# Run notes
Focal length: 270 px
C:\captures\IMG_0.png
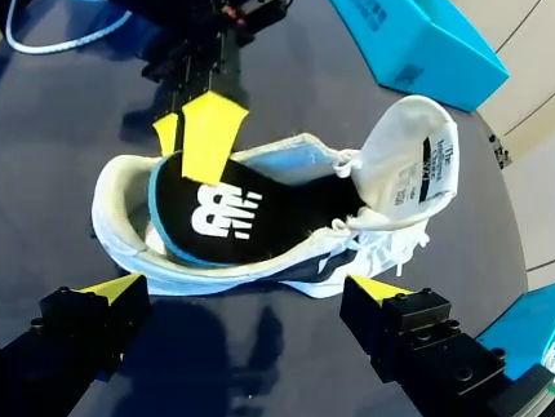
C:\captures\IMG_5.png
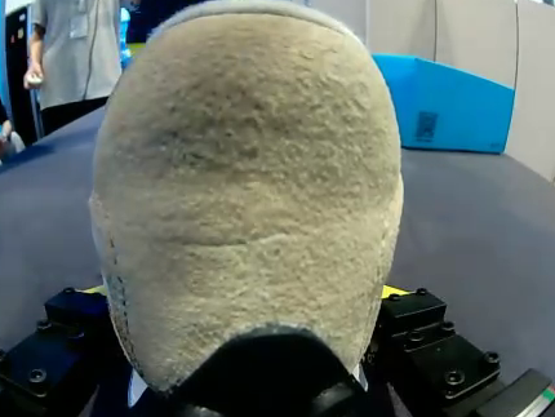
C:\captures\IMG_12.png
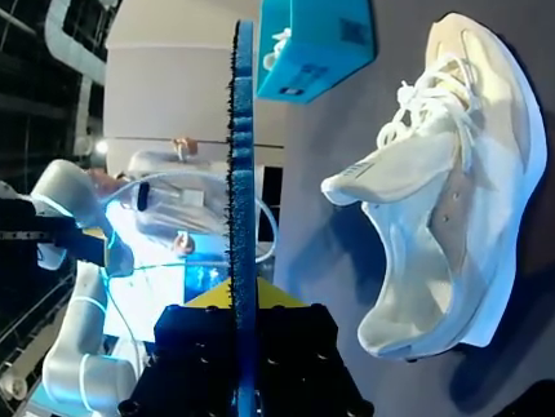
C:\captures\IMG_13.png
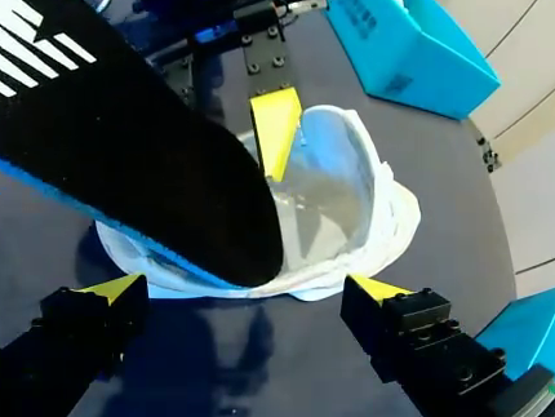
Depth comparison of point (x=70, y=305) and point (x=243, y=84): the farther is point (x=243, y=84).
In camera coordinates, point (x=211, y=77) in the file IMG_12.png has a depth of 166.0 centimetres.
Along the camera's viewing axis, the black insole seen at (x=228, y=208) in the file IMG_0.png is 15.1 centimetres out.
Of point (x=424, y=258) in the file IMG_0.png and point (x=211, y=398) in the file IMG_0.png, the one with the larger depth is point (x=424, y=258) in the file IMG_0.png.
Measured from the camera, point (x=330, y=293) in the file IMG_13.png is 24.6 centimetres away.
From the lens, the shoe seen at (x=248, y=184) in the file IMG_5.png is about 4.9 centimetres away.
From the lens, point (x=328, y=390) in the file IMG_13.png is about 22.0 centimetres away.
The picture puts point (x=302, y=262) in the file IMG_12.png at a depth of 70.7 centimetres.
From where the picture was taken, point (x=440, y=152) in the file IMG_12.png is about 13.6 centimetres away.
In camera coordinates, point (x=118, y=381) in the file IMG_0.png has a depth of 16.2 centimetres.
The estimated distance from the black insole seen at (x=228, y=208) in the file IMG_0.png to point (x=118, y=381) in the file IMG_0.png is 17.7 centimetres.
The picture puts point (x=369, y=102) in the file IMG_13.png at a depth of 37.8 centimetres.
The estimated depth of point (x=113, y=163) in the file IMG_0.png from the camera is 10.7 centimetres.
